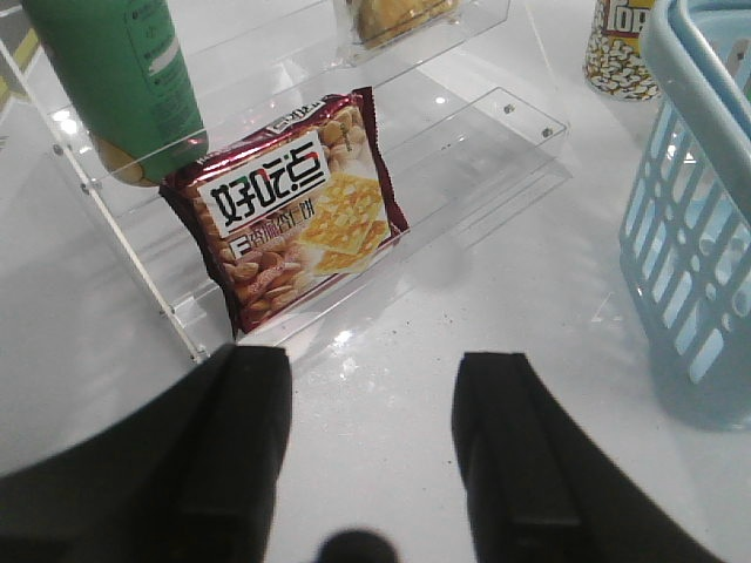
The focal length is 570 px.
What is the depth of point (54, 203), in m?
0.49
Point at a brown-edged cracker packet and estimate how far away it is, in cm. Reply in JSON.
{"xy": [288, 210], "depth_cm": 35.8}
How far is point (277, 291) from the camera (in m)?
0.38
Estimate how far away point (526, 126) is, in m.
0.54
